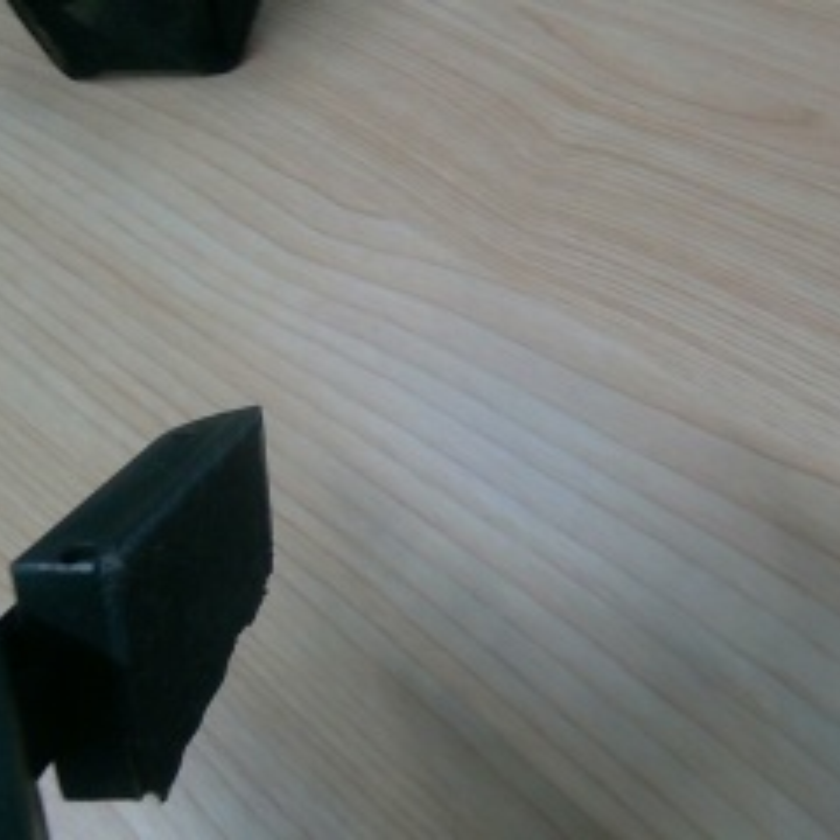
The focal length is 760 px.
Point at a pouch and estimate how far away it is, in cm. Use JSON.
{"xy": [145, 40], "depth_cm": 21.5}
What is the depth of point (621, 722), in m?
0.117
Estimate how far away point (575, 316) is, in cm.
16.4
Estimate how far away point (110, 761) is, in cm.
6.6
